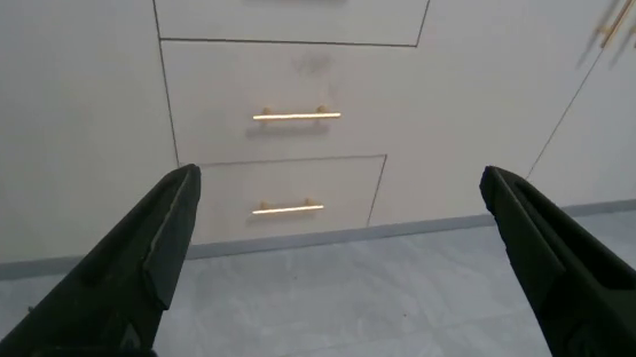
Which is at less depth: point (18, 147) or point (464, 172)? point (18, 147)
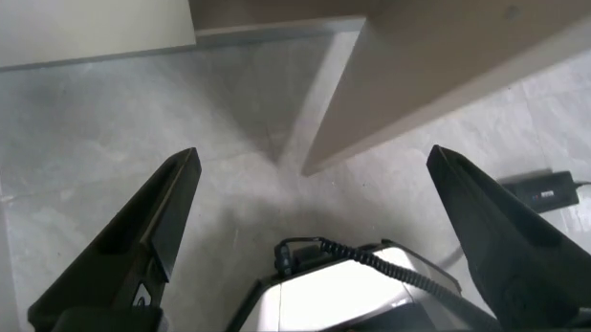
Which is at less depth: point (506, 97) or point (5, 206)? point (5, 206)
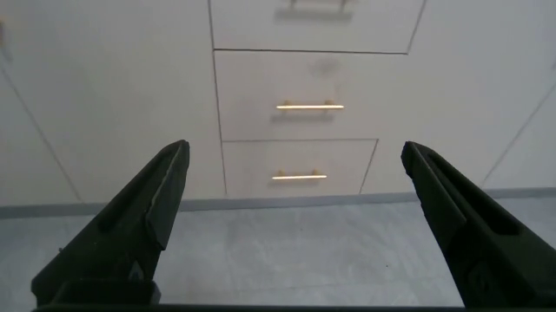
Which is at less depth: point (110, 86) or point (435, 282)? point (110, 86)
